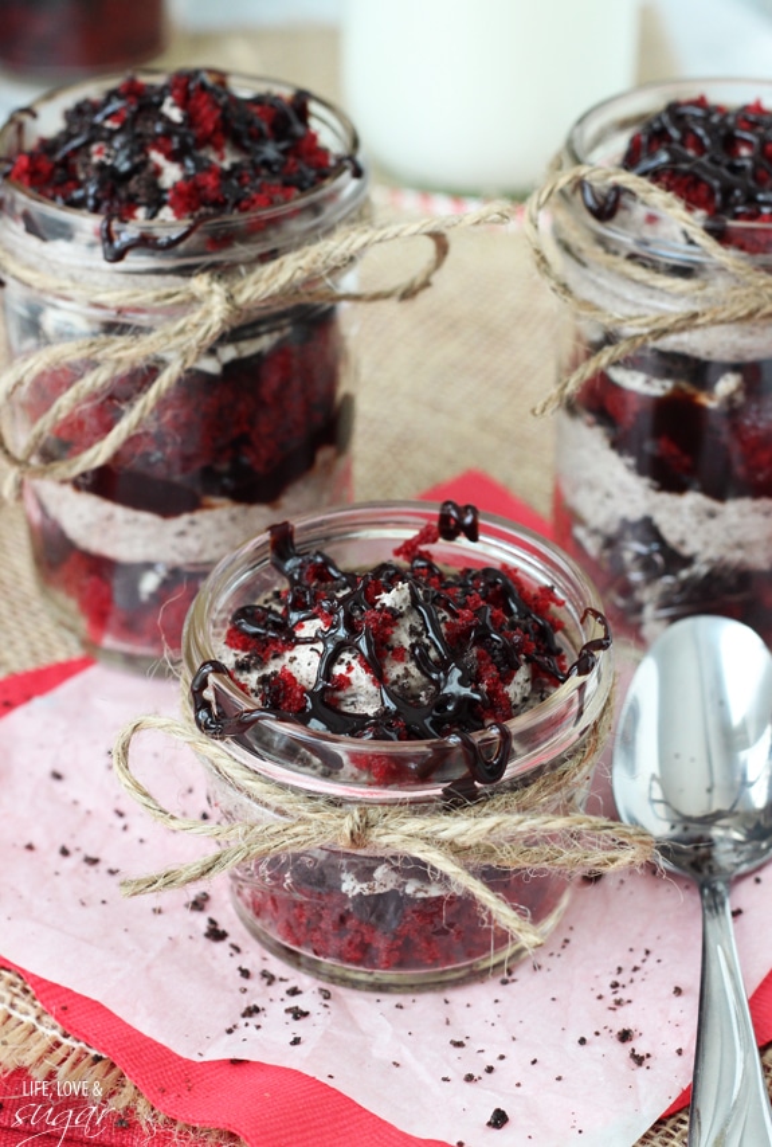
(1) Please work out how wide the dessert in a jar seen at (398, 728) is. Use a full sentence.
Solution: The dessert in a jar seen at (398, 728) is approximately 78 mm in width.
(2) length the dark red layer in jar seen at (386, 918) please
Use a full sentence.
Solution: Judging from the image, the dark red layer in jar seen at (386, 918) is about 58 mm long.
(3) The jar rim seen at (404, 525) is how far from the camera? Use a full sentence.
Solution: The depth of the jar rim seen at (404, 525) is 467 mm.
(4) Quick one: is the glass jar seen at (414, 776) under 200 mm wide?
Solution: yes
(5) Give the true size of the knotted twine seen at (399, 825) along its longest axis. Use a full sentence.
Solution: The maximum extent of the knotted twine seen at (399, 825) is roughly 98 mm.
